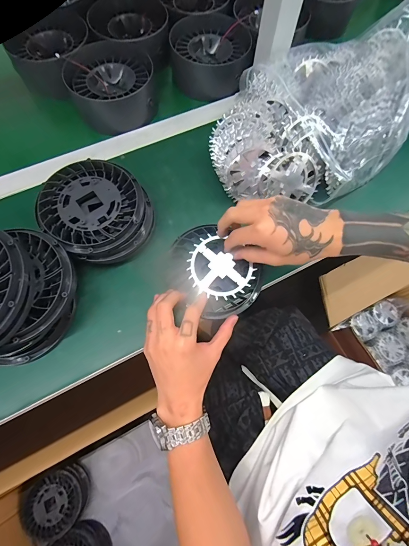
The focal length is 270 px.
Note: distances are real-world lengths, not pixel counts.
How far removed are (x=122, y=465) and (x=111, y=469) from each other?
29 mm

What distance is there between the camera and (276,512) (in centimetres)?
34.2

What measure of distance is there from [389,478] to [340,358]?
209 mm

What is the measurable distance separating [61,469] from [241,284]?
0.712 metres

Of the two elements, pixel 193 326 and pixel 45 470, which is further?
pixel 45 470

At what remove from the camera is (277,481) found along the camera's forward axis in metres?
0.363

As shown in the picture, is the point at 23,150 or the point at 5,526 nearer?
the point at 5,526

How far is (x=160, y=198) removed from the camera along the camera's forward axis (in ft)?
1.369

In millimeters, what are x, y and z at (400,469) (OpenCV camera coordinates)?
(202, 203, 284)

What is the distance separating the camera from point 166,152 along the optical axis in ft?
1.494

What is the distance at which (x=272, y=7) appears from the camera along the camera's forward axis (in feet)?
1.280

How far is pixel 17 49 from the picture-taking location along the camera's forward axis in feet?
1.605

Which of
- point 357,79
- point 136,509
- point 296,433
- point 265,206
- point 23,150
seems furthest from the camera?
point 23,150

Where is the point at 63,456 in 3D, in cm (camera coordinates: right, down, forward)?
(-36.8, 47.6, 71.4)

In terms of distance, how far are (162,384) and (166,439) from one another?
0.191 ft

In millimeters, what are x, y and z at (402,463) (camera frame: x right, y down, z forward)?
(206, 197, 285)

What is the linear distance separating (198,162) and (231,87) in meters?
0.193

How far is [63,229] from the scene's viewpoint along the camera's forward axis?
1.116 feet

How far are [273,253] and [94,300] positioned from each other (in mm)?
239

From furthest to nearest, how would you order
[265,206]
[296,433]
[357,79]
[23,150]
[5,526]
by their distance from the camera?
[23,150], [5,526], [357,79], [296,433], [265,206]

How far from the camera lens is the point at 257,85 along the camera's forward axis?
0.431m

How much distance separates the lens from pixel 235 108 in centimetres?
39.6
